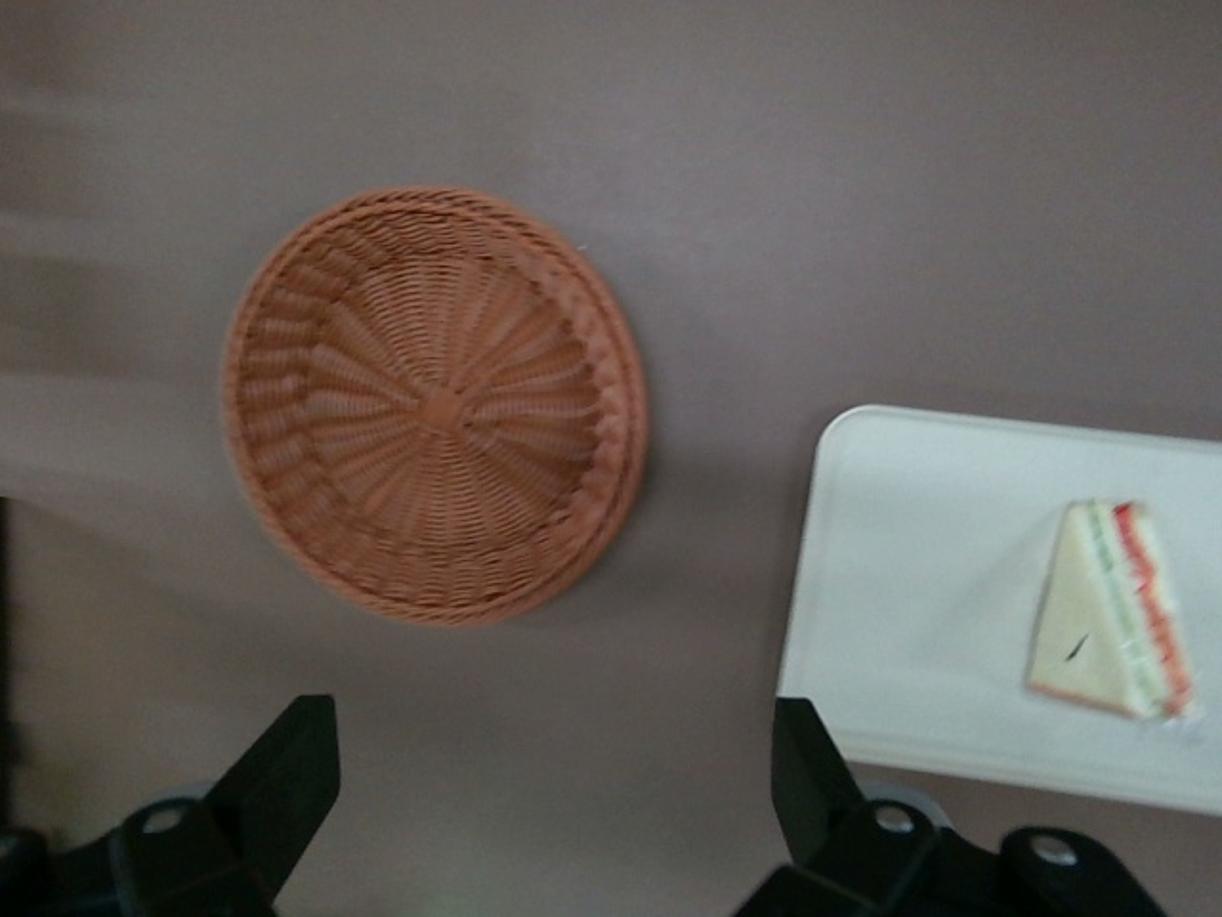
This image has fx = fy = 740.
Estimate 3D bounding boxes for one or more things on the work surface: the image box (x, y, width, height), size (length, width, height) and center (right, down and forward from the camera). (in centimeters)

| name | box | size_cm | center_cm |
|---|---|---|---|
| brown wicker basket | [223, 187, 424, 438] | [28.4, 28.0, 5.9] | [-11.8, -3.1, 51.6] |

